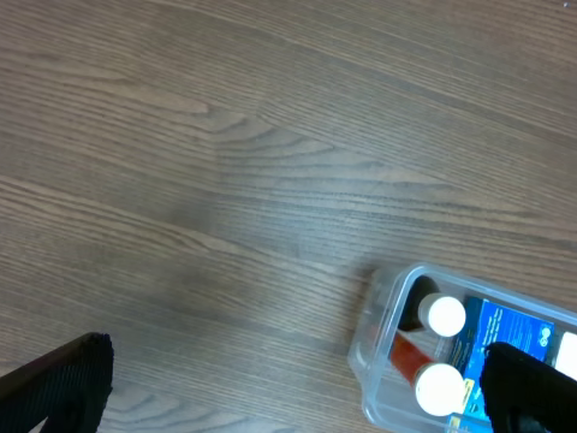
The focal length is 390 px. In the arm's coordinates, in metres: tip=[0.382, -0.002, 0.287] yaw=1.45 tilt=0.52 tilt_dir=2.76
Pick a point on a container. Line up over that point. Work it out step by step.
Container: pixel (394, 413)
Spot straight below the gripper: (251, 263)
Offset right in the picture ≈ 0.122 m
Offset up in the picture ≈ -0.122 m
Picture right, in the arm's axes = (cos(yaw), sin(yaw)) = (cos(1.45), sin(1.45)) = (0.121, 0.993)
Picture up, in the arm's axes = (-sin(yaw), cos(yaw)) = (-0.993, 0.121)
Move = offset right * picture right + offset up * picture up = 0.122 * (0.121, 0.993) + (-0.122) * (-0.993, 0.121) = (0.136, 0.106) m
Target = tip + move = (0.382, -0.002) + (0.136, 0.106) = (0.518, 0.104) m
Distance to move = sqrt(0.136^2 + 0.106^2) = 0.172 m
Lined up to begin with (within 0.02 m)? 0.172 >= 0.02, so no
